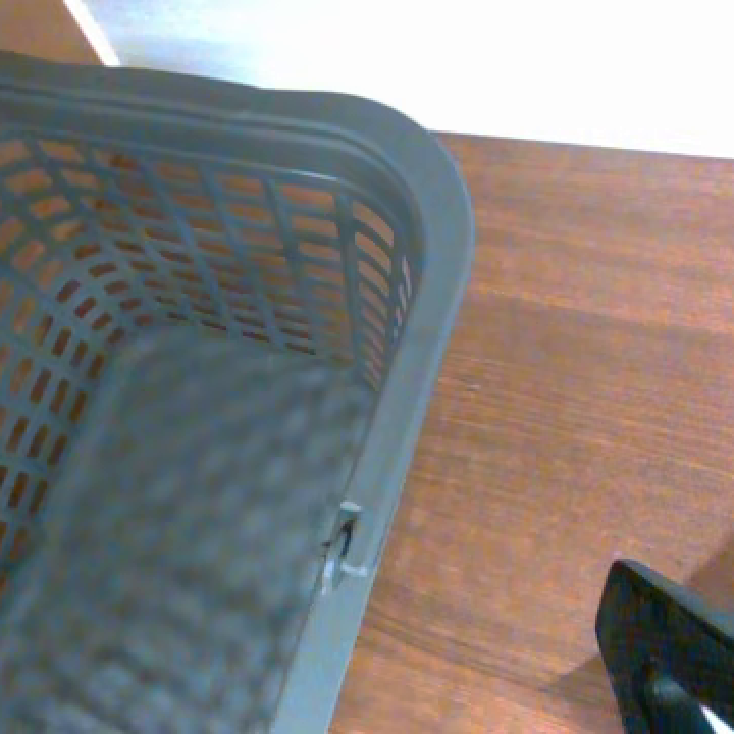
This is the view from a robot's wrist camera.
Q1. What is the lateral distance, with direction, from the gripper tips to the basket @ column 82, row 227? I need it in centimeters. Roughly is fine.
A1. left by 13

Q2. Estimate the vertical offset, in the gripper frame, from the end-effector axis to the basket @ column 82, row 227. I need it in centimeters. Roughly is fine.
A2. down by 4

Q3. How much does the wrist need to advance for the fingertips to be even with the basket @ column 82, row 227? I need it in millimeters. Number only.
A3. 363

